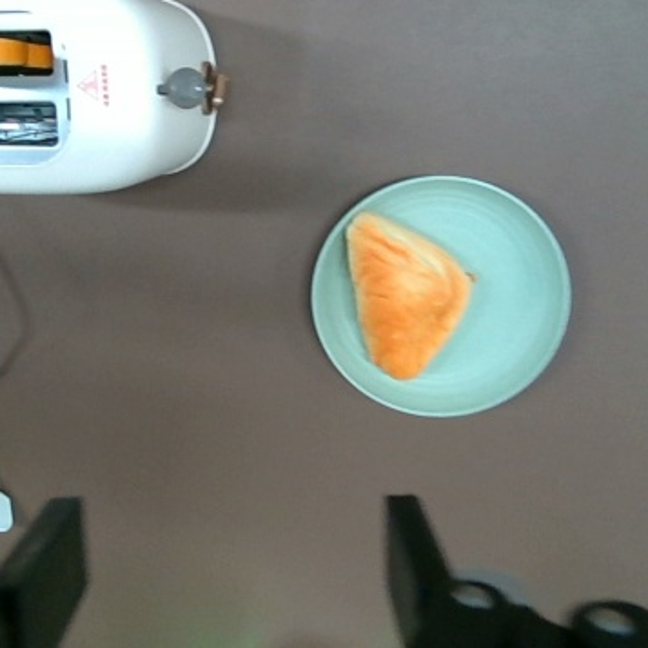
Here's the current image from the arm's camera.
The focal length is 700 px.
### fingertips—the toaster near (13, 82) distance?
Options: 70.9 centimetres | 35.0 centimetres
35.0 centimetres

